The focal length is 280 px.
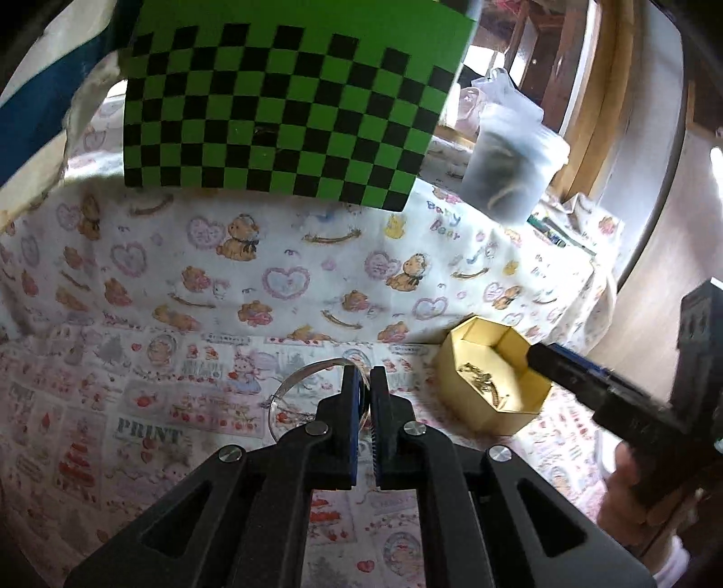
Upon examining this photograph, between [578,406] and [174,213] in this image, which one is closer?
[174,213]

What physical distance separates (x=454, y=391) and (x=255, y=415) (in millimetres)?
166

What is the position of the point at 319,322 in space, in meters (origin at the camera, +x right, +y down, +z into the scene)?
(-0.036, 0.018, 0.248)

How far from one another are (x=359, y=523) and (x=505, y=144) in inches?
12.38

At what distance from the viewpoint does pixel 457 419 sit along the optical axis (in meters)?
0.23

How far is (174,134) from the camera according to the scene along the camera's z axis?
10.1cm

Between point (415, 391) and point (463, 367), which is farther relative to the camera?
point (463, 367)

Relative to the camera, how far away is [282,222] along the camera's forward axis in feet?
0.58

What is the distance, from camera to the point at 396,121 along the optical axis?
0.403 ft

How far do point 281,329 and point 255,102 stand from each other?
0.613ft

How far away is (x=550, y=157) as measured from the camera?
0.596ft

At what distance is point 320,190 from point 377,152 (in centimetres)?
3.8

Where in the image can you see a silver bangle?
(296, 385)

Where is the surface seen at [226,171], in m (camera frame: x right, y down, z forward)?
(-0.071, -0.070, 0.125)

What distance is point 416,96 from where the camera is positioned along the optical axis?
113 mm

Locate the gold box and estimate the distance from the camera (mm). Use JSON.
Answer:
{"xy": [490, 382], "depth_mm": 262}

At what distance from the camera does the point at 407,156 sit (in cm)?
13.9

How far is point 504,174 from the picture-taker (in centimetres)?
20.4

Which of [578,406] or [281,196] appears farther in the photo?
[578,406]
